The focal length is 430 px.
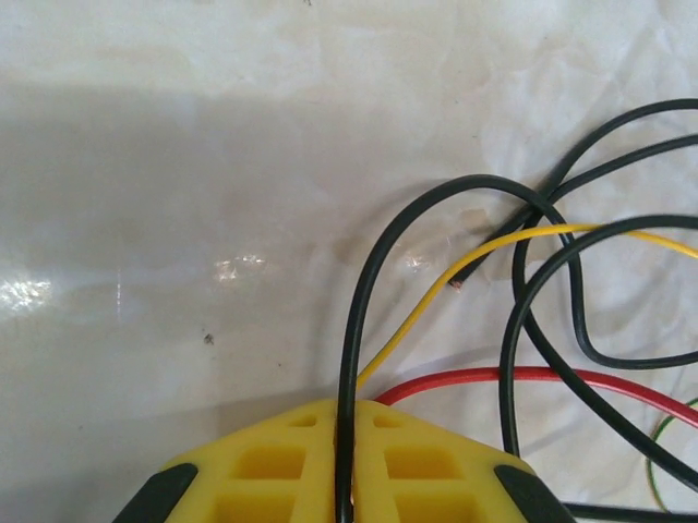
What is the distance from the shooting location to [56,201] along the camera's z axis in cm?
7.2

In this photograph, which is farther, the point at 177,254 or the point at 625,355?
the point at 625,355

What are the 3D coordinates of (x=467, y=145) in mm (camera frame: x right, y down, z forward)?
(32, -31, 110)

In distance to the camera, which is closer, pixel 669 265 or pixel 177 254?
pixel 177 254

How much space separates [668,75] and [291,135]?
0.141m

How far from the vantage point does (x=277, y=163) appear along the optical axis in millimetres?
89

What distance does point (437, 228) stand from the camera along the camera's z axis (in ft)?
0.350

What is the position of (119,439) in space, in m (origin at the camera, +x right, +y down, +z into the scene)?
(-0.041, 0.032, 0.077)

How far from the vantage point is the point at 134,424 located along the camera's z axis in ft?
0.257

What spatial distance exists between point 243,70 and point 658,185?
0.143 m

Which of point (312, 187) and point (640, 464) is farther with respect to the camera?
point (640, 464)

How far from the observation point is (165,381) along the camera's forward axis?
80 mm

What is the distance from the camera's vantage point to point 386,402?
10.0 centimetres

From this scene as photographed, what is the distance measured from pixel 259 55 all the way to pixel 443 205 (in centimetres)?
5.5

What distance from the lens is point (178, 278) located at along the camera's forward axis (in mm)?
81

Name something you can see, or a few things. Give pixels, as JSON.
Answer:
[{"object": "black cable", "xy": [370, 272]}, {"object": "red wire", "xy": [490, 375]}, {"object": "yellow wire", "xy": [472, 257]}]

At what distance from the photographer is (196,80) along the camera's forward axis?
0.082 metres
